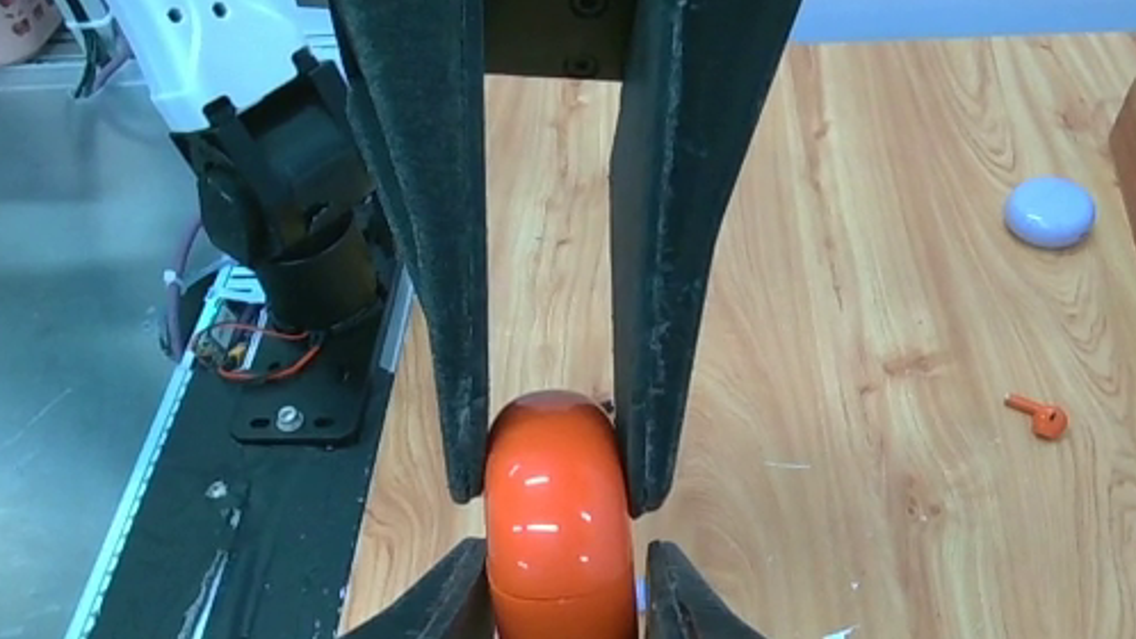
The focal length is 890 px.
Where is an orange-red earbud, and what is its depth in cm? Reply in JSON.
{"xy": [560, 532], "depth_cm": 11.1}
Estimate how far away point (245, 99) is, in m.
0.385
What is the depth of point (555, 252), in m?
0.547
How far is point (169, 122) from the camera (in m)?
0.391
